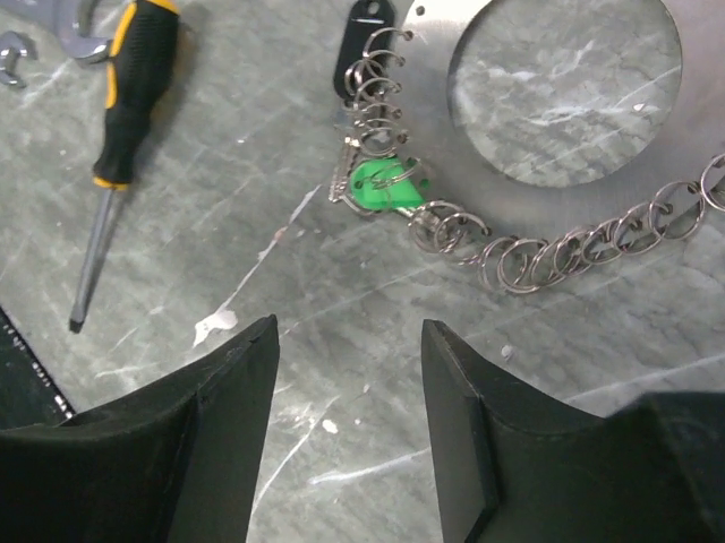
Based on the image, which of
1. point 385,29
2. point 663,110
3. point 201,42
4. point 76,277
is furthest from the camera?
point 76,277

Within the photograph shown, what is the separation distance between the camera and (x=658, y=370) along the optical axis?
0.188 metres

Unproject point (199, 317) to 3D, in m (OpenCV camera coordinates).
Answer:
(-0.089, 0.025, 0.270)

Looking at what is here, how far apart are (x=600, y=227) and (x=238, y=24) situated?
20.1 cm

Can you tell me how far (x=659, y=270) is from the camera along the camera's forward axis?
0.186 metres

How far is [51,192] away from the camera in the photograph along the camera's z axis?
1.014 ft

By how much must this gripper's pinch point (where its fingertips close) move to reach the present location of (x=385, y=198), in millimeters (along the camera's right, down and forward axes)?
(14, -51, 72)

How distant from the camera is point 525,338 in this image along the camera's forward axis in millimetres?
206

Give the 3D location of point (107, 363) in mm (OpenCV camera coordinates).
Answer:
(-155, 56, 299)

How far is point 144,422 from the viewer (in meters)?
0.073

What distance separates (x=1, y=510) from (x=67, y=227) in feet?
1.011

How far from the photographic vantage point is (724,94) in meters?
0.174

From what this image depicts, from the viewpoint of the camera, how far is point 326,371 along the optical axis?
0.242 m

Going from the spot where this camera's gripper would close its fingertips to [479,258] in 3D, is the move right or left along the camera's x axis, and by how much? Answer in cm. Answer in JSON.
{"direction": "right", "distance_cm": 5.4}

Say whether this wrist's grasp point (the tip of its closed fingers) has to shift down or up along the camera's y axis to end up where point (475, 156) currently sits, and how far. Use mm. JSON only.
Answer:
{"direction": "up", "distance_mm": 67}

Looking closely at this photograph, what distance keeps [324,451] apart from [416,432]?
0.050m

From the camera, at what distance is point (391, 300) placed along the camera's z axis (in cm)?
22.8

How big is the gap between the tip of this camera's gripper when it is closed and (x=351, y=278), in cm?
8.6

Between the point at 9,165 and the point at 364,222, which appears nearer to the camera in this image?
the point at 364,222

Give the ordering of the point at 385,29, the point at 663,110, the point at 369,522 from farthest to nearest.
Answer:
the point at 369,522 → the point at 385,29 → the point at 663,110

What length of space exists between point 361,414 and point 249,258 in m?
0.097

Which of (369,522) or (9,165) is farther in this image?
(9,165)

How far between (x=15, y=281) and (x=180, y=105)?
174 mm

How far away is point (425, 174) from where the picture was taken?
217 millimetres

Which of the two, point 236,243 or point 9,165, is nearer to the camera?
point 236,243

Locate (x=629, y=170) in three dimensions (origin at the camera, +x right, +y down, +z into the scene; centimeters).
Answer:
(10.3, -3.9, 18.7)
